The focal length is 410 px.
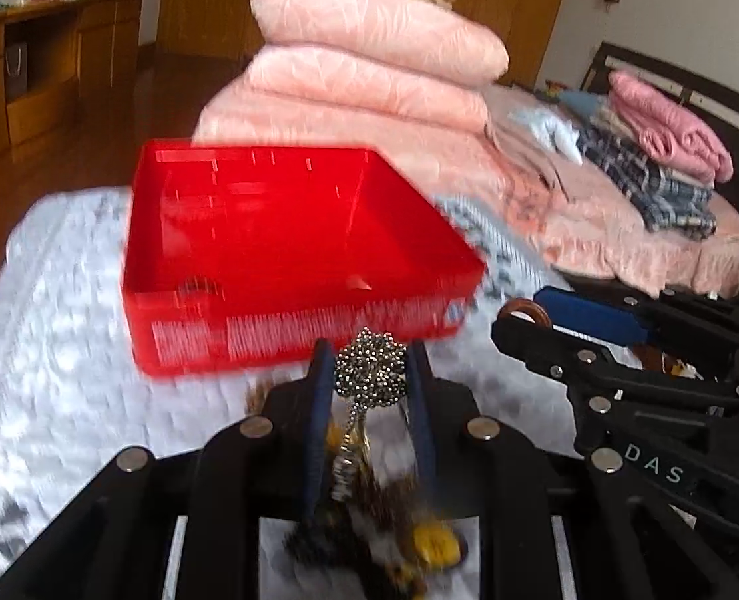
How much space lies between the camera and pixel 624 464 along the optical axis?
0.211 feet

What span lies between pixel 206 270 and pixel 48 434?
0.183 metres

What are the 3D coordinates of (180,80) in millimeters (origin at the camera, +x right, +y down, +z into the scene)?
(-1321, -1485, 2317)

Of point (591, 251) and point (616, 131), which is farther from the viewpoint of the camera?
point (616, 131)

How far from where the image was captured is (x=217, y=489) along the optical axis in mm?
62

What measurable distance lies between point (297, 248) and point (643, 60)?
2565 mm

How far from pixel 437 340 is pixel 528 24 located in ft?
11.841

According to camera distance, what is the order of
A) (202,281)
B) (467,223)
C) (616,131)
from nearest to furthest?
1. (202,281)
2. (467,223)
3. (616,131)

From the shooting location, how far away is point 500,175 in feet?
2.789

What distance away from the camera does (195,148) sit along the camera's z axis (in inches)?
13.79

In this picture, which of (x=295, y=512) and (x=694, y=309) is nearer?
(x=295, y=512)

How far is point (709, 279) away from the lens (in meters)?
1.040

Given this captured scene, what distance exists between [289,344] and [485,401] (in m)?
0.142

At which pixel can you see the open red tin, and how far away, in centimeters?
(295, 241), 37.4 centimeters

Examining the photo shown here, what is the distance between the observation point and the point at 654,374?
10.7cm

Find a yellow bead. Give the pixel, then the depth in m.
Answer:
(435, 545), 0.186 m

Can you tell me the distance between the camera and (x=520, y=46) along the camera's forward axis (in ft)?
9.377

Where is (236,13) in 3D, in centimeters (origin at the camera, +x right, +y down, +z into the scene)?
(-122.8, -255.0, 289.4)

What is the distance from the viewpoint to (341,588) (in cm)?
16.6

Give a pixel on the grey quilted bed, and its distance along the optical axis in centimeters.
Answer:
[52,350], 21.5 centimeters
